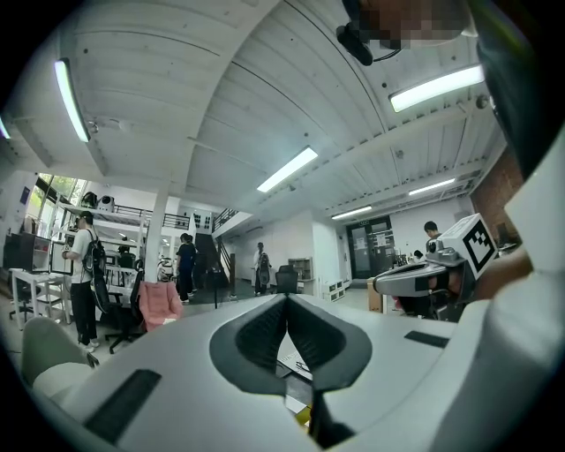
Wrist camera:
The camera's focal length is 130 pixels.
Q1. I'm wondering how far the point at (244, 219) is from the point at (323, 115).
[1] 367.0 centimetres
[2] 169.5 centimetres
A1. [1] 367.0 centimetres

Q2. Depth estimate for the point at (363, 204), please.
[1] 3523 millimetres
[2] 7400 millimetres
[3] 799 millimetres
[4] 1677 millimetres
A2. [1] 3523 millimetres

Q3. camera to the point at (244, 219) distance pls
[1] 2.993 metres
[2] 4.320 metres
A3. [2] 4.320 metres

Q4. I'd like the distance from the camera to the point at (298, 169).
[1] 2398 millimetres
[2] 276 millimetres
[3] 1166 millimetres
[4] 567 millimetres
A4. [1] 2398 millimetres

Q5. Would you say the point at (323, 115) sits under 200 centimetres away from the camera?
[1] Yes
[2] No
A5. [1] Yes

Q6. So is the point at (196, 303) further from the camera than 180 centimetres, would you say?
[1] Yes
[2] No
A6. [1] Yes

